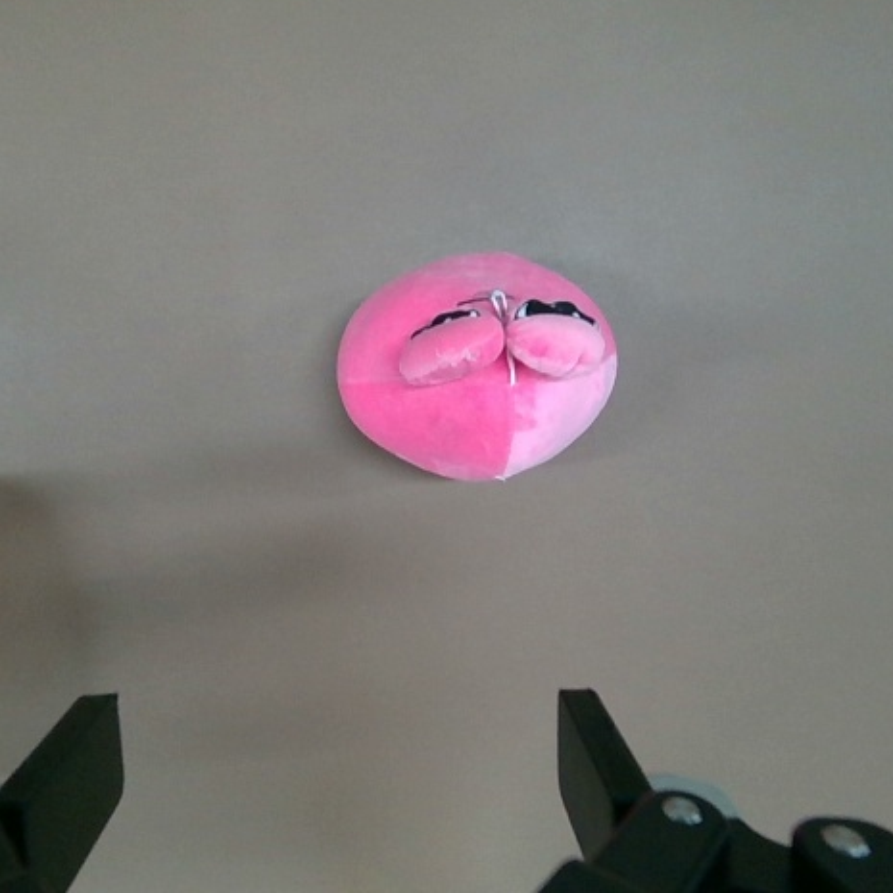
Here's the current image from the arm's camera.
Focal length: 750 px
How far would my fingertips travel in a straight line to get to the hot-pink toy seen at (475,365)?
(A) 51.6 in
(B) 23.5 in
(C) 10.7 in
=> (C)
